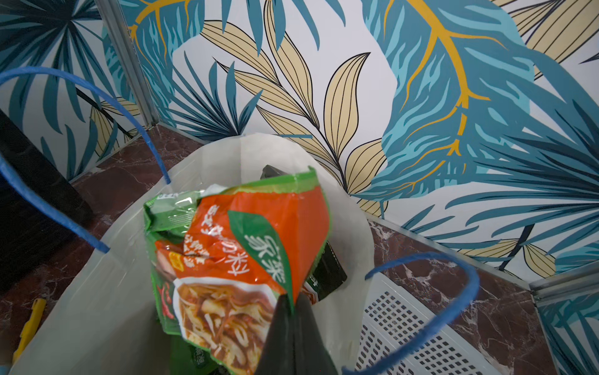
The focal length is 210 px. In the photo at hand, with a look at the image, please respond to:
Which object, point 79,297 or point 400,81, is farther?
point 400,81

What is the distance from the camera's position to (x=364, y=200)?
1.928 feet

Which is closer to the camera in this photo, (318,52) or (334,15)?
(334,15)

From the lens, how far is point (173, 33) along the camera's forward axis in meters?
0.48

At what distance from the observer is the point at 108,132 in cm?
58.8

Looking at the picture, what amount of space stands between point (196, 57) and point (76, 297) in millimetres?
499

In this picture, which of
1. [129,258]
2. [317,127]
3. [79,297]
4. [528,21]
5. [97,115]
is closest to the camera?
[79,297]

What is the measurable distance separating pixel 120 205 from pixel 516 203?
0.86m

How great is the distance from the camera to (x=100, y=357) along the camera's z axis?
0.18 meters

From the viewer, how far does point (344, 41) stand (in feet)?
1.23

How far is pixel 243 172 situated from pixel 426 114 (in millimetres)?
355

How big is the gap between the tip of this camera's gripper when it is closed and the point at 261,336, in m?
0.02

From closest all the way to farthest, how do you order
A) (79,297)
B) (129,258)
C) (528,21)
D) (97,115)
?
(79,297), (129,258), (528,21), (97,115)

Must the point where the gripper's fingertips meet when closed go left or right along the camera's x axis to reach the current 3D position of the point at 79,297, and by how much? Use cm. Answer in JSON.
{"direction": "left", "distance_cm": 15.8}

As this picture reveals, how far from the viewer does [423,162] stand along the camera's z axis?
45.9cm

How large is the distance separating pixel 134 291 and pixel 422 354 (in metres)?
0.45

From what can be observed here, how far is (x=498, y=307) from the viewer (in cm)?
48.3

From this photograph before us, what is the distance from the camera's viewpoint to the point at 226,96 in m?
0.54

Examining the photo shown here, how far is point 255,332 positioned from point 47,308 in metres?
0.48

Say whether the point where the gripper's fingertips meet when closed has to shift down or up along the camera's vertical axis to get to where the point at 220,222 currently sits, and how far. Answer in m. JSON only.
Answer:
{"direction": "up", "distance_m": 0.034}

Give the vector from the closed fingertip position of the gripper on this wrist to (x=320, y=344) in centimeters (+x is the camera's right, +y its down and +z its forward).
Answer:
(0.8, -0.5, -3.1)

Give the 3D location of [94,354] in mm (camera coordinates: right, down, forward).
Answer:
(-165, 131, 173)

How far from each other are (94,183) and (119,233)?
0.45m

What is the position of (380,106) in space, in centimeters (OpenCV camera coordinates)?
(17.3, -14.5, 42.1)

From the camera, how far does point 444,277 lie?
1.663 ft

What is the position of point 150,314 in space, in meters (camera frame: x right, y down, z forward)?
(-0.165, 0.139, 0.242)

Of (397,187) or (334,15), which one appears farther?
(397,187)
